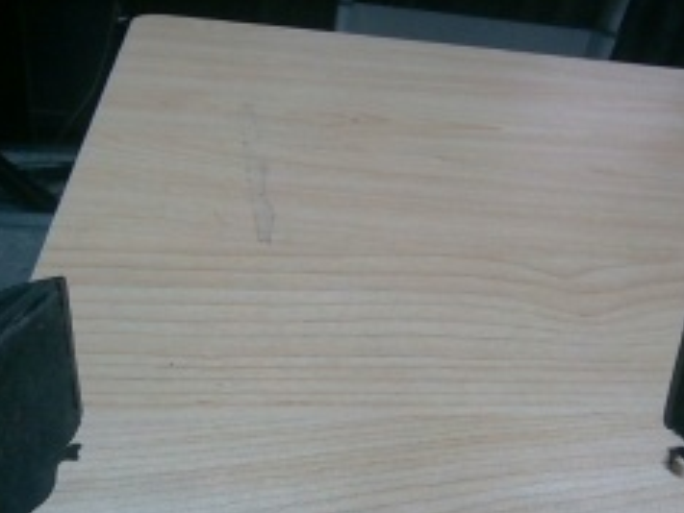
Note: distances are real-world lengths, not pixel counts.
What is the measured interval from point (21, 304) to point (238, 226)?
0.169 m

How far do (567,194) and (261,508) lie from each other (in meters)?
0.241

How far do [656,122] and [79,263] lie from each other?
0.411 m

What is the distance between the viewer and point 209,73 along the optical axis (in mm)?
399

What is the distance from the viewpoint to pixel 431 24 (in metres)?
1.262

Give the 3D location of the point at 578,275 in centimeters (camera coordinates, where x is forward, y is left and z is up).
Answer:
(25.7, -9.5, -0.8)

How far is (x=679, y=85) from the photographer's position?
564mm

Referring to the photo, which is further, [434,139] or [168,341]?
[434,139]

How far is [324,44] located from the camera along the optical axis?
504mm

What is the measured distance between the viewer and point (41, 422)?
0.252ft

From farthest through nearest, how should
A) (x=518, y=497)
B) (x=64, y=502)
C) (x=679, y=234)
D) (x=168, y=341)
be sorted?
(x=679, y=234), (x=168, y=341), (x=518, y=497), (x=64, y=502)

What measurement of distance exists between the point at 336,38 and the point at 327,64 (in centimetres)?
8.1

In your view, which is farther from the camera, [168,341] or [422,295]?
[422,295]

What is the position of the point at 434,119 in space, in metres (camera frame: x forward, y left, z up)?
(0.387, -0.056, 0.083)

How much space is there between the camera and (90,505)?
134mm

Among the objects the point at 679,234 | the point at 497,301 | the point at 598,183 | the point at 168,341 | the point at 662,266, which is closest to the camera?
the point at 168,341

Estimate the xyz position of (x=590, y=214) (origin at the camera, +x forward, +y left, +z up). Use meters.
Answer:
(0.307, -0.119, 0.020)

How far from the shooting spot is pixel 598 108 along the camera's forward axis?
46.4 cm

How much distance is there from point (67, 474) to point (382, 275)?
0.130 m

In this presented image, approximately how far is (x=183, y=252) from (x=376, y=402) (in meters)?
0.093

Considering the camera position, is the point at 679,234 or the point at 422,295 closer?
the point at 422,295

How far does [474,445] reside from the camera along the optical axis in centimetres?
17.0

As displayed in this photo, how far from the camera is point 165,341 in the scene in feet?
0.603
